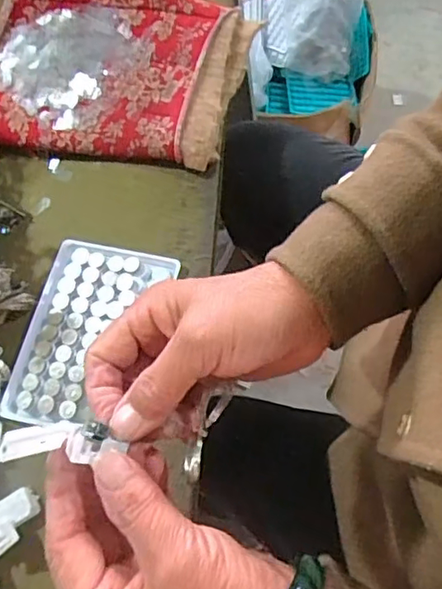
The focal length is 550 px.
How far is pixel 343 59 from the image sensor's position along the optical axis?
0.937 meters

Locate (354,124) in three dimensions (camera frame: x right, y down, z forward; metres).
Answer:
(0.238, -0.304, 0.948)

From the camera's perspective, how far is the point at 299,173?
486 mm

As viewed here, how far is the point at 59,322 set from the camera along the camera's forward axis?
40.6cm

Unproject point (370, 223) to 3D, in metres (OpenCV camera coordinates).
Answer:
(0.074, -0.035, 0.265)

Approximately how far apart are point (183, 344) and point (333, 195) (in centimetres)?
11.0

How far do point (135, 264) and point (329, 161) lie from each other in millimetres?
205

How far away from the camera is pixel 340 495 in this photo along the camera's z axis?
463 mm

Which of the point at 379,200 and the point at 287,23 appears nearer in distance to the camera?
the point at 379,200

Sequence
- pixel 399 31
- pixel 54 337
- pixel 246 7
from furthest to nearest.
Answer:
1. pixel 399 31
2. pixel 246 7
3. pixel 54 337

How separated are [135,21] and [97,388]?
0.330 m

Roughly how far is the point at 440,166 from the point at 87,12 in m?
0.353

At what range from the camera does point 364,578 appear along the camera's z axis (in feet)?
1.462

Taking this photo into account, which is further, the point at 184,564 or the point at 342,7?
the point at 342,7

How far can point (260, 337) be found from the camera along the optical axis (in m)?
0.260

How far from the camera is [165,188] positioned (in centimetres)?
43.2

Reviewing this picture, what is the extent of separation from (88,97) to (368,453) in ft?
1.171

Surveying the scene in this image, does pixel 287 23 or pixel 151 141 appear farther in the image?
pixel 287 23

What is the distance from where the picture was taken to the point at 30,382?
39.8cm

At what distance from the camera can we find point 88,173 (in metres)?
0.445

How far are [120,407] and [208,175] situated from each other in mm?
218

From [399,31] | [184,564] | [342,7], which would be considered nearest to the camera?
[184,564]

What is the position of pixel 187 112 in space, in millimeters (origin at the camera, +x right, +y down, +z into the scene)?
(-27, -143, 426)
